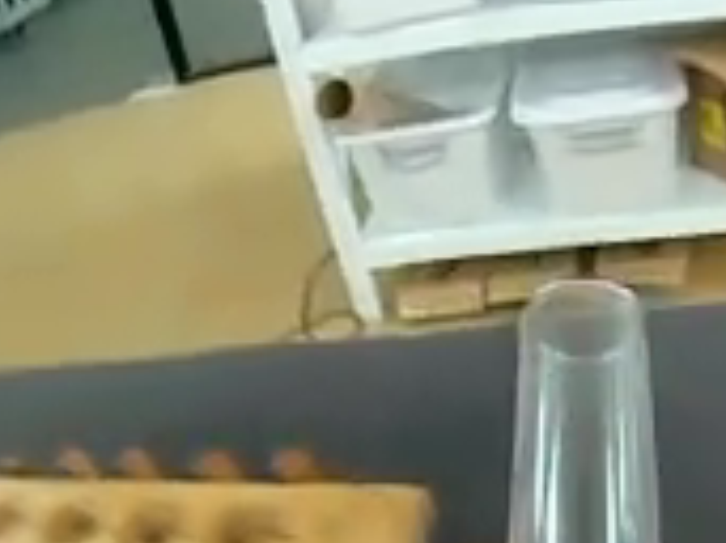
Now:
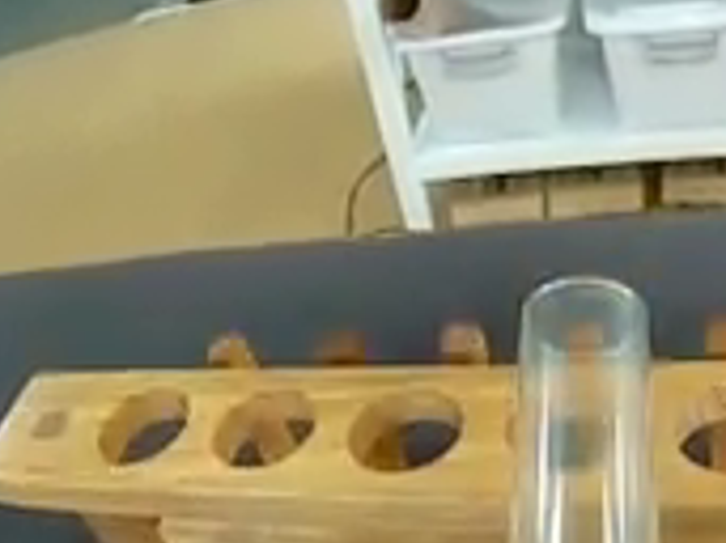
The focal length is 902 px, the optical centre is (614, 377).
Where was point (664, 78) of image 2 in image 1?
[590, 166]
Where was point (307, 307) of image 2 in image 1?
[90, 417]
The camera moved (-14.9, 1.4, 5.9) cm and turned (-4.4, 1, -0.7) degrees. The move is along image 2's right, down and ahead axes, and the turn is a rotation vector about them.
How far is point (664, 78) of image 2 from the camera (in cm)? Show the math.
Match in image 1: (590, 166)
Lens distortion: too large to triangulate
Depth: about 146.5 cm
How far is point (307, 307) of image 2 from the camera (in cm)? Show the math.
Match in image 1: (90, 417)
Lens distortion: too large to triangulate
Depth: about 32.9 cm
